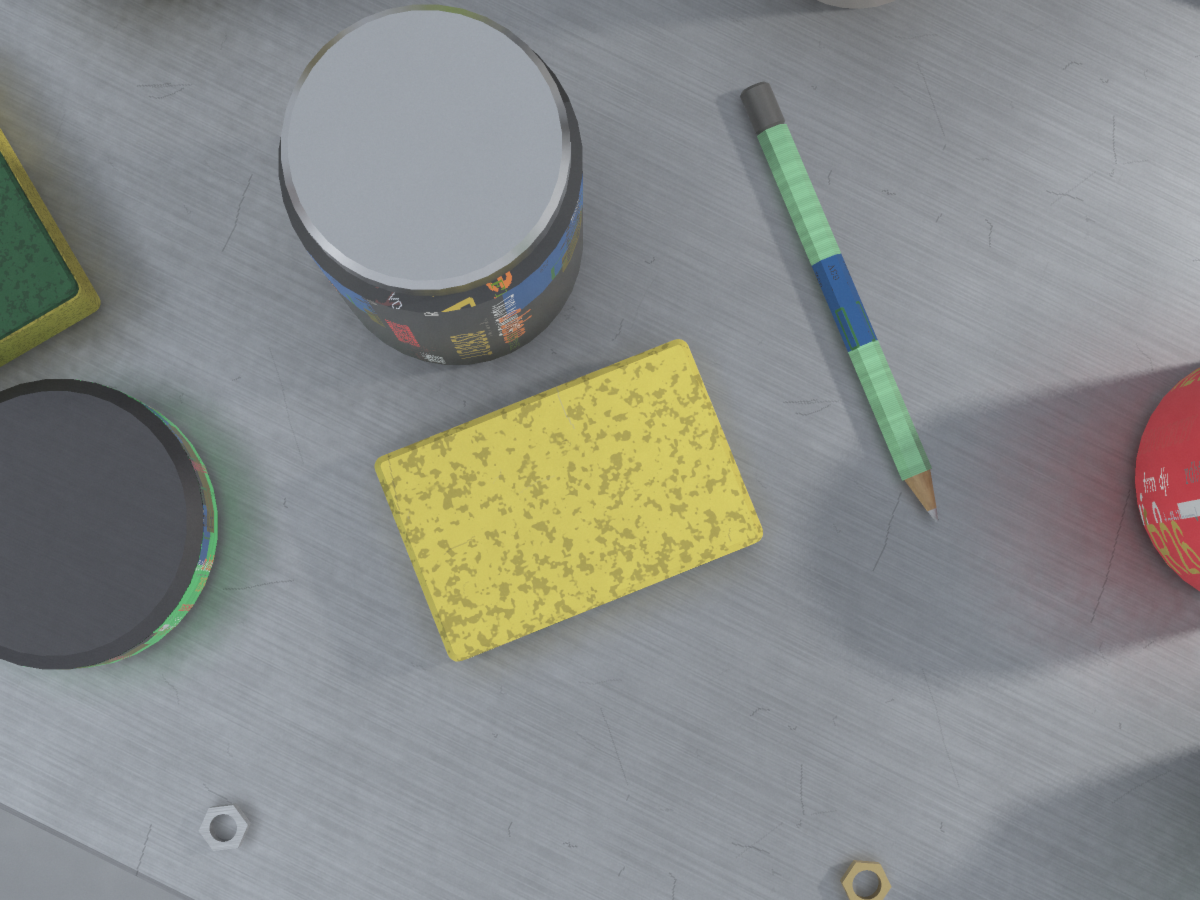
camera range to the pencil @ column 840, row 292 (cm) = 68.1
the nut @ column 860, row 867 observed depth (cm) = 67.1
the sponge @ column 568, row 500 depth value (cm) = 65.5
